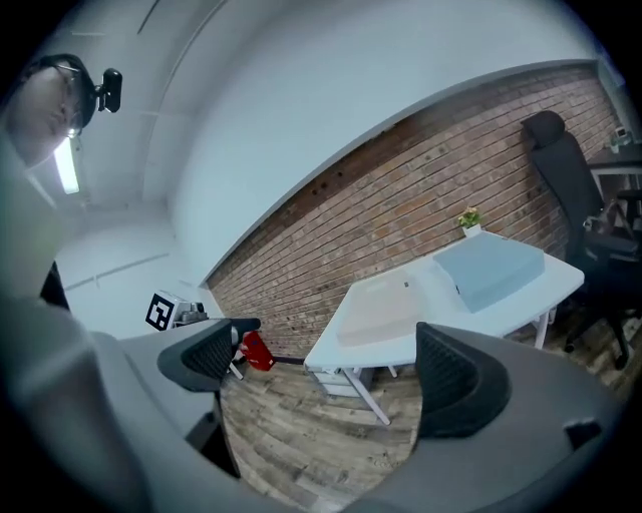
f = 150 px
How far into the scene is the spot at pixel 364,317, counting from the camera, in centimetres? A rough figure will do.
43 cm or so.
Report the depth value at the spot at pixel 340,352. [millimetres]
Depth: 406 mm.
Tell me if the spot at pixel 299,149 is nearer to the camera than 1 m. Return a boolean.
true
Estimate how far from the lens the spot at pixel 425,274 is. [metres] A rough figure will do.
The spot at pixel 425,274 sits about 0.56 m away.
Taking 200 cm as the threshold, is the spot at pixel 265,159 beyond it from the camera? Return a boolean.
false
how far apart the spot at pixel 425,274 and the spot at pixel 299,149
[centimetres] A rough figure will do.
About 88 cm, straight-line.
